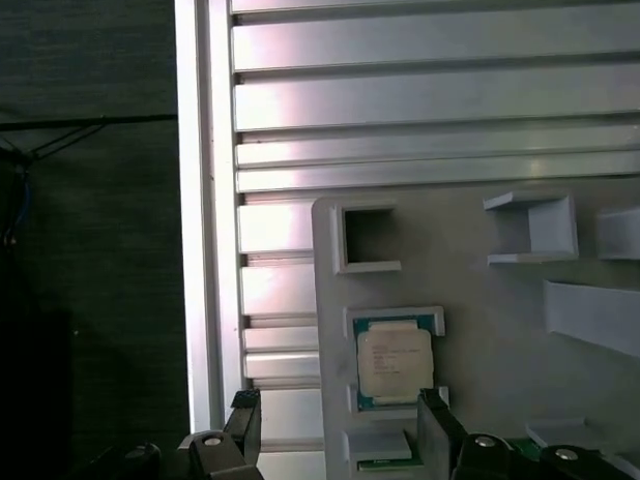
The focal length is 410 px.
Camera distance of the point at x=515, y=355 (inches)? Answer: 10.0
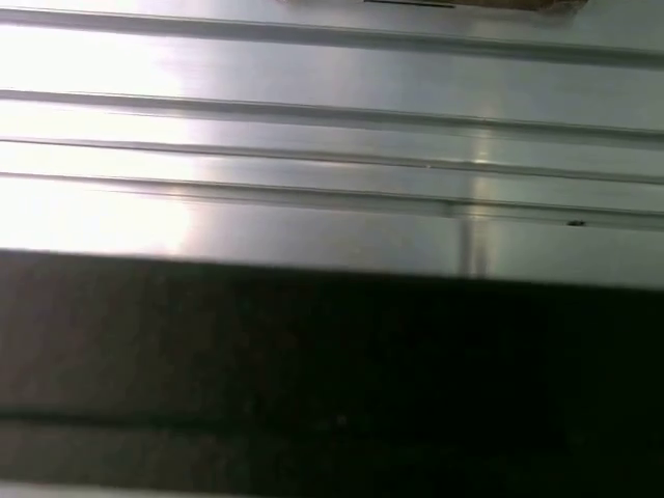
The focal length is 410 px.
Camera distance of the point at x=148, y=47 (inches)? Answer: 7.8
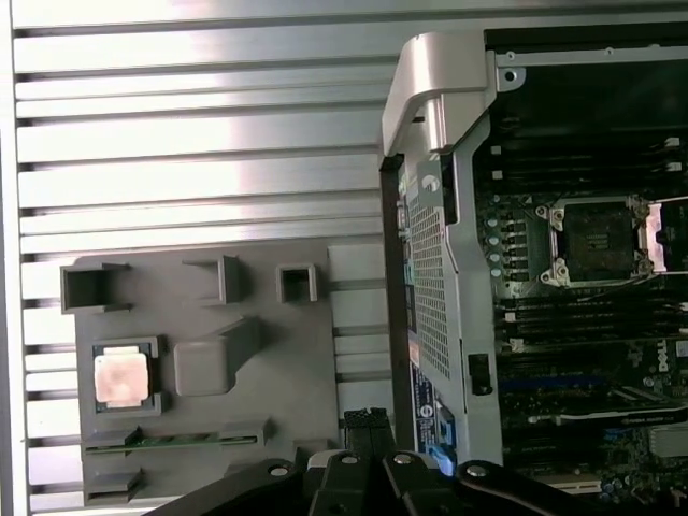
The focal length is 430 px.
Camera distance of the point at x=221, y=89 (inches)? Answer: 14.8
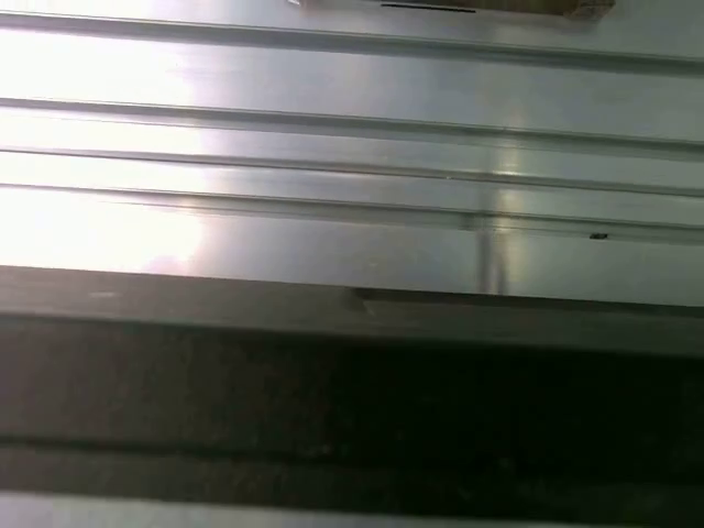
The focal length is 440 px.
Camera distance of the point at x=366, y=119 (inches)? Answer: 8.1
